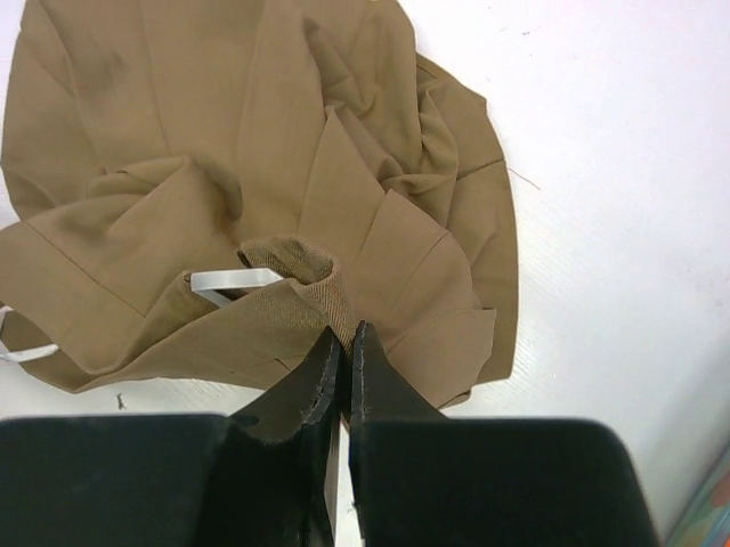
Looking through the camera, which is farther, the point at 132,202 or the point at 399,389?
the point at 132,202

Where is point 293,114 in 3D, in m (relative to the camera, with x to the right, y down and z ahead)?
(-0.050, -0.111, 0.308)

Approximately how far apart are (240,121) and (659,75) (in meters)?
0.34

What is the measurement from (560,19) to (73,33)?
0.38 m

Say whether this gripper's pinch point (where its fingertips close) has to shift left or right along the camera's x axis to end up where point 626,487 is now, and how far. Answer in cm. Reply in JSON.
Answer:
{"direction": "right", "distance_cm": 2.3}

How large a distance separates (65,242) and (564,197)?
0.35m

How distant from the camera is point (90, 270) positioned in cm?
27.9

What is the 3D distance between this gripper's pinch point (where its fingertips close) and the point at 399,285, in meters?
0.13

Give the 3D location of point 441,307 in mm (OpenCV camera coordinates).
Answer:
(45, 18, 271)

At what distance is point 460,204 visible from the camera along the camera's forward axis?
34.3 cm

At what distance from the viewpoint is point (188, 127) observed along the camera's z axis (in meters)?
0.34

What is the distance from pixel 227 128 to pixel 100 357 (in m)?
0.18

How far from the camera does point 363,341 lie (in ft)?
0.41

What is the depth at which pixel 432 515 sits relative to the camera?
3.0 centimetres

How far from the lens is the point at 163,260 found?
0.29 metres

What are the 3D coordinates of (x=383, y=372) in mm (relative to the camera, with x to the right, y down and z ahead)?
(4, 21, 101)

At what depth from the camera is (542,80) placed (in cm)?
36.0

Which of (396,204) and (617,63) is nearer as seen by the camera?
(396,204)

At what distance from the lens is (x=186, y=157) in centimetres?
32.5

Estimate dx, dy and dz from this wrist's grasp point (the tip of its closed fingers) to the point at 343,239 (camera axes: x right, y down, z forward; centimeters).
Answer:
(-1.0, -4.4, 14.9)

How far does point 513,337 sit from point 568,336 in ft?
0.15

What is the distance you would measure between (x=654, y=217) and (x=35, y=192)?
0.48m

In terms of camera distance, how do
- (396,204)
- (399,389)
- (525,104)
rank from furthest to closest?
(525,104) → (396,204) → (399,389)

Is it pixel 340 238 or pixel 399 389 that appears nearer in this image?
pixel 399 389

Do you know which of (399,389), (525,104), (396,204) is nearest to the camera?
(399,389)

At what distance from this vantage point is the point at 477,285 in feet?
1.11

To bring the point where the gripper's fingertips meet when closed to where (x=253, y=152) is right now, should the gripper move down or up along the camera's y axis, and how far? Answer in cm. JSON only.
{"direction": "up", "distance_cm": 10.6}
